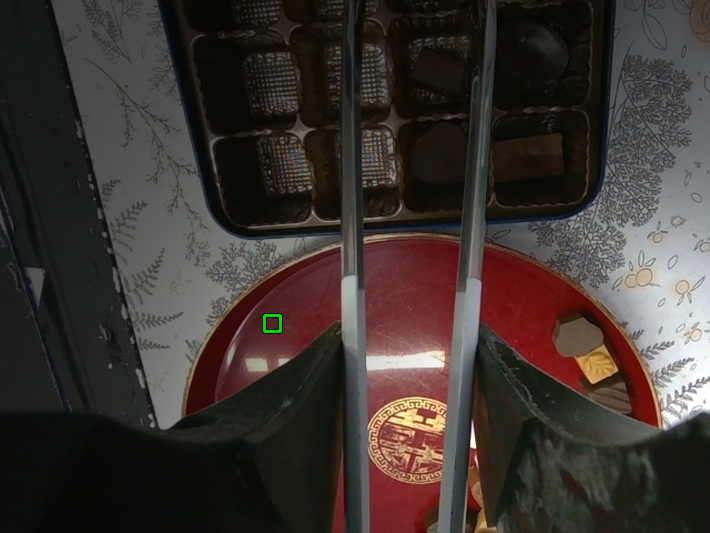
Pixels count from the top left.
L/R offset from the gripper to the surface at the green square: 8.8 cm left
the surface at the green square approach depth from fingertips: 8.7 cm
